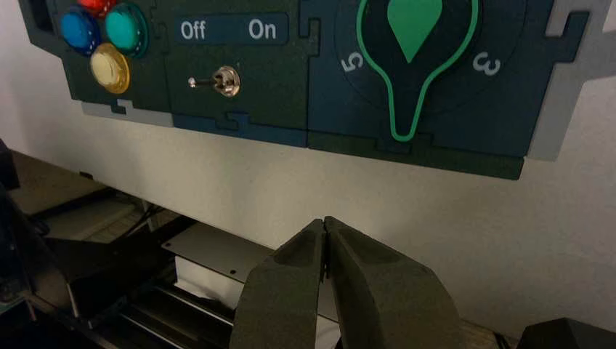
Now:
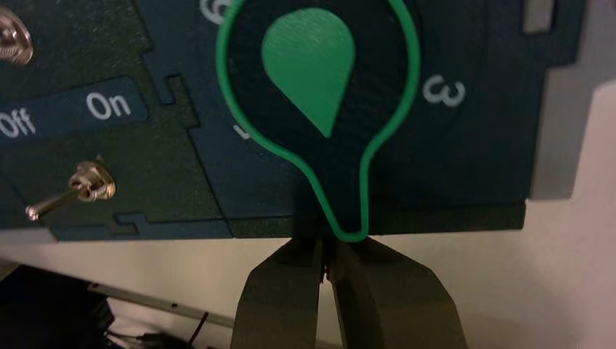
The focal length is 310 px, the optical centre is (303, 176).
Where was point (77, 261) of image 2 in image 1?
[168, 186]
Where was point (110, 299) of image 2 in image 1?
[178, 258]
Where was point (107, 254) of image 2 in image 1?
[195, 178]
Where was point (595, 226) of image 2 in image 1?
out of view
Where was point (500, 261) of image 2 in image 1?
[602, 178]
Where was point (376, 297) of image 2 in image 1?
on the gripper
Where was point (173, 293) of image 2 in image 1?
[244, 223]
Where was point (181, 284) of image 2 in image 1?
[253, 213]
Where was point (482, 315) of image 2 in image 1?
[577, 256]
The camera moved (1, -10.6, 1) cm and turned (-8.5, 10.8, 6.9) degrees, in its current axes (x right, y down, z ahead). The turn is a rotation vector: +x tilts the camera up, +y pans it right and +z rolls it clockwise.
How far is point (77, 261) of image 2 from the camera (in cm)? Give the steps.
Match in image 1: (168, 186)
Lens distortion: small
Corrected for the turn = (168, 186) rotated by (8.5, -10.8, -6.9) degrees = (91, 160)
Parallax in y = 160 - 261 = -101 px
Pixels from centre = 160 - 176 = -16 px
Depth = (focal length × move down - pixels from centre × move ahead) / parallax = (310 × (-10.6) - (-16) × 1) / (-101) = (-3286 - (-16)) / (-101) = -3270 / (-101) = 32.4 cm
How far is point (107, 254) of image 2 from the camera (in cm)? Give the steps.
Match in image 1: (195, 178)
Lens distortion: small
Corrected for the turn = (195, 178) rotated by (8.5, -10.8, -6.9) degrees = (121, 148)
Parallax in y = 148 - 254 = -106 px
Pixels from centre = 148 - 176 = -28 px
Depth = (focal length × move down - pixels from centre × move ahead) / parallax = (310 × (-10.6) - (-28) × 1) / (-106) = (-3286 - (-28)) / (-106) = -3258 / (-106) = 30.7 cm
